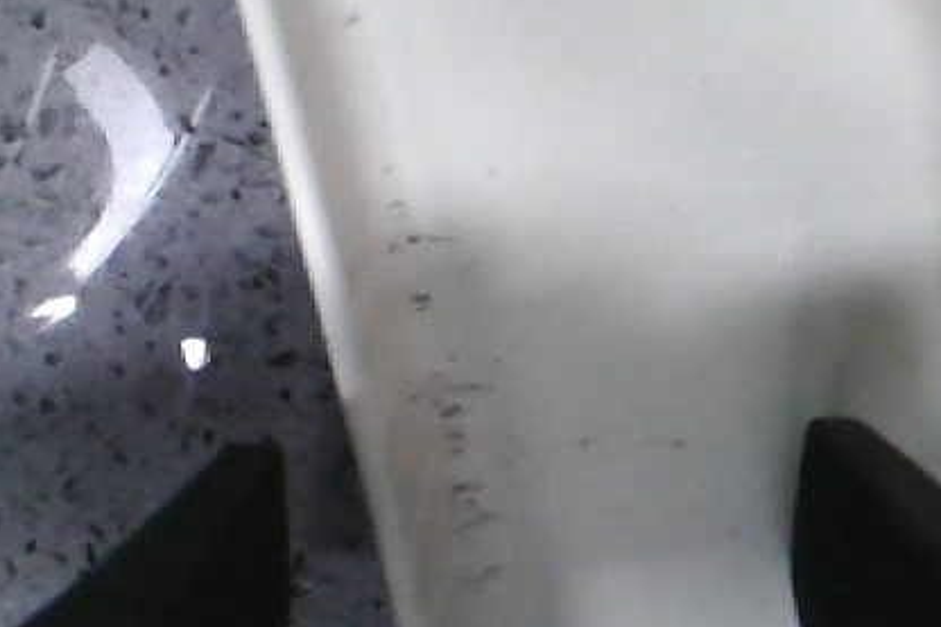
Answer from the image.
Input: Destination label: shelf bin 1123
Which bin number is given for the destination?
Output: Bin 1123
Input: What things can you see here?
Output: A whitish object with dark scuff marks, a grey speckled surface with bright reflections, and two black gripper fingers.
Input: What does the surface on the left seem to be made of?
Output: It looks like polished speckled stone or something similar.
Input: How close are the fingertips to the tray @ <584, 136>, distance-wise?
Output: approx. 1.6 inches
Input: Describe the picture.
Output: A close-up view between two black gripper fingers shows a pale, scuffed object resting on a shiny speckled surface.
